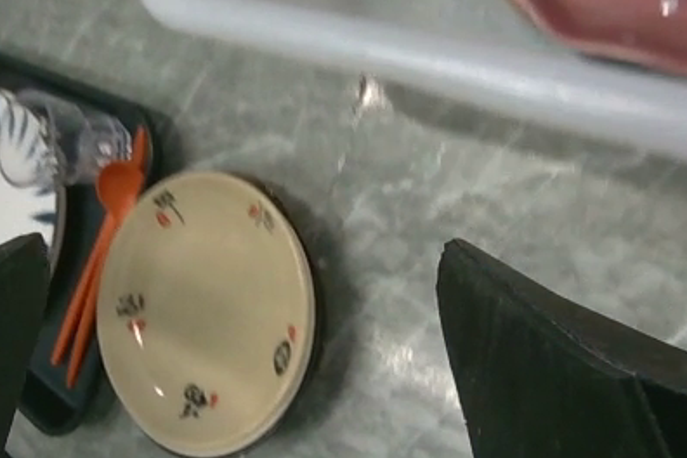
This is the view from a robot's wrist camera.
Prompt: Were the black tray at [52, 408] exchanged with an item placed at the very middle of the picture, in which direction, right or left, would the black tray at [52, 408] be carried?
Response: right

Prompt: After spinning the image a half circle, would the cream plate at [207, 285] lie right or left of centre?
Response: right

